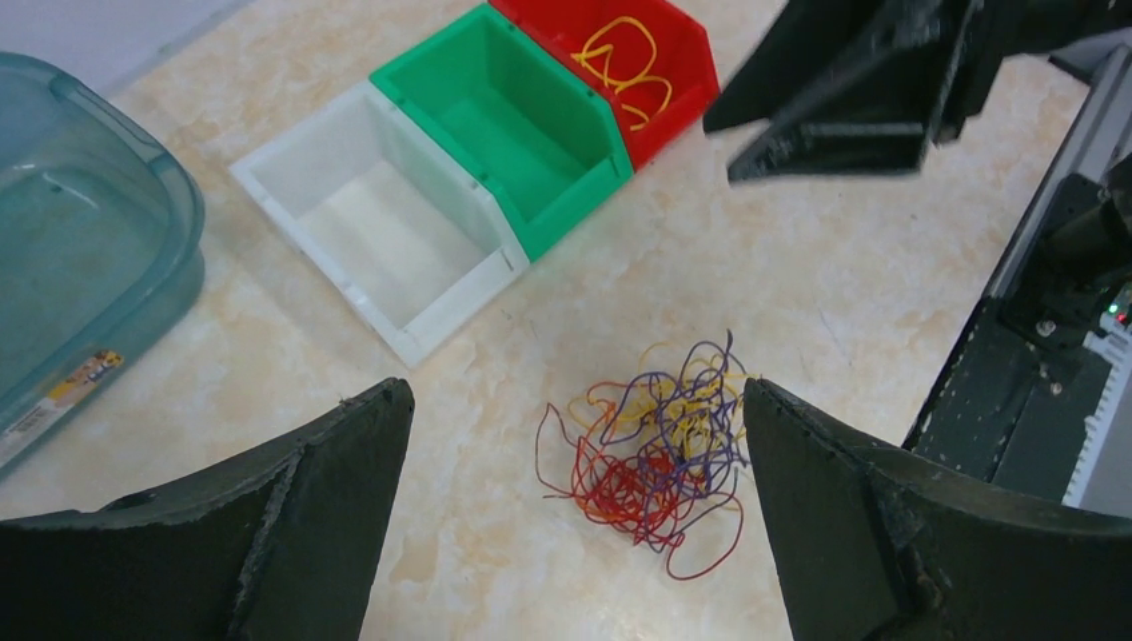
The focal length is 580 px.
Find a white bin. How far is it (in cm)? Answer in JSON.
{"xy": [371, 199], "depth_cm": 48.1}
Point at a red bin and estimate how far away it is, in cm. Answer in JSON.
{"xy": [630, 43], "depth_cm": 52.6}
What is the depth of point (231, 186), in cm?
47.6
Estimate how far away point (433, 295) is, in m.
0.457
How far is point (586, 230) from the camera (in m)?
0.494
